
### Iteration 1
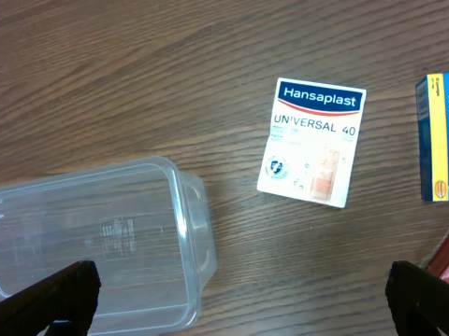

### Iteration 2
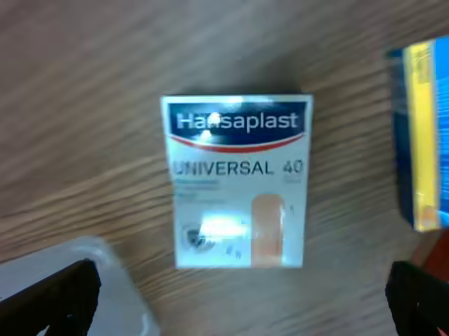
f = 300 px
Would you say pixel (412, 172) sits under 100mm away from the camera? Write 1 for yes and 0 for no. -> 0
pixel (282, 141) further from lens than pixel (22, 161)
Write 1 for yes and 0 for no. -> 0
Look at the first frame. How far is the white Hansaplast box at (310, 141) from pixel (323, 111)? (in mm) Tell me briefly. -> Roughly 29mm in a straight line.
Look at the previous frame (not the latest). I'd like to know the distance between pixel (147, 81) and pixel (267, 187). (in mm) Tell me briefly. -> Roughly 189mm in a straight line.
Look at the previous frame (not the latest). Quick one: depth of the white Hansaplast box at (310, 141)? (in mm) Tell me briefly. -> 264mm or so.
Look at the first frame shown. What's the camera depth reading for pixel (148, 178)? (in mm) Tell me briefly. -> About 342mm.
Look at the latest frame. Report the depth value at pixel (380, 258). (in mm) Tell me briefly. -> Roughly 220mm.
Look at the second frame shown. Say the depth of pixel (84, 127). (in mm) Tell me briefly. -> The depth is 210mm.
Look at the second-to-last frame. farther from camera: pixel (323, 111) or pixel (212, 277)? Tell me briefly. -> Farther: pixel (212, 277)
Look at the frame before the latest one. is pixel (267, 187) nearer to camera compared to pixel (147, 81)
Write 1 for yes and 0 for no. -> 1
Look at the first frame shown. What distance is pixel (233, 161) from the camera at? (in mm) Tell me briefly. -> Around 322mm.
